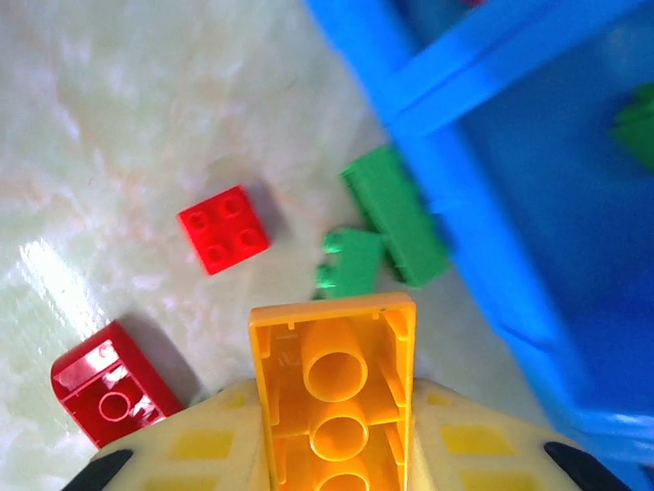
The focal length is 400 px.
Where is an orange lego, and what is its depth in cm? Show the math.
Location: (353, 439)
Edges: (259, 392), (411, 392)
Span in the image = 411 - 259 = 152 px
Physical span ~ 3.0 cm
Depth = focal length * physical span / span in the image = 400 * 3.0 / 152 = 7.9 cm
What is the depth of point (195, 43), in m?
0.191
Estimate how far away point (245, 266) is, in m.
0.199
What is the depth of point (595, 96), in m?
0.216
